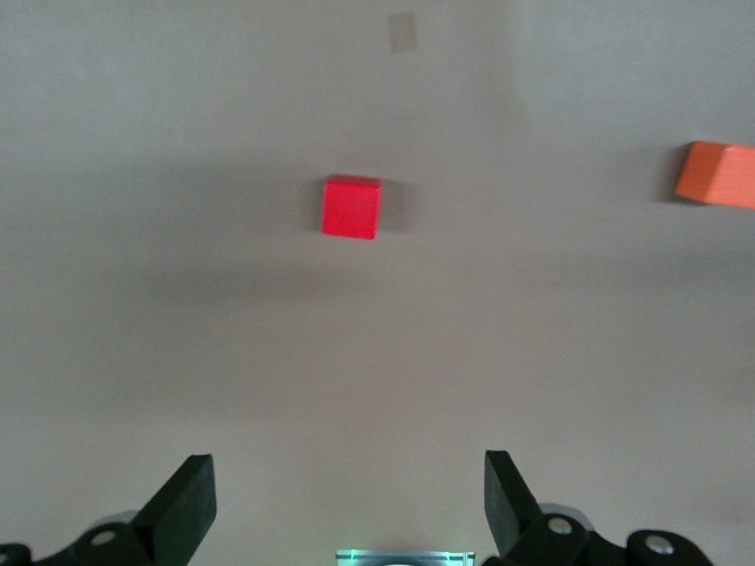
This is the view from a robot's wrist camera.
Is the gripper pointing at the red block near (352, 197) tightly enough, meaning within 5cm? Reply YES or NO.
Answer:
NO.
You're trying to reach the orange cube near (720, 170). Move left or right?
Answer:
right
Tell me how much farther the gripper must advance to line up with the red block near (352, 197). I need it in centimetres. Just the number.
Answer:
25.4
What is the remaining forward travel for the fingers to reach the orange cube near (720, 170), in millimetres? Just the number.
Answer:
233
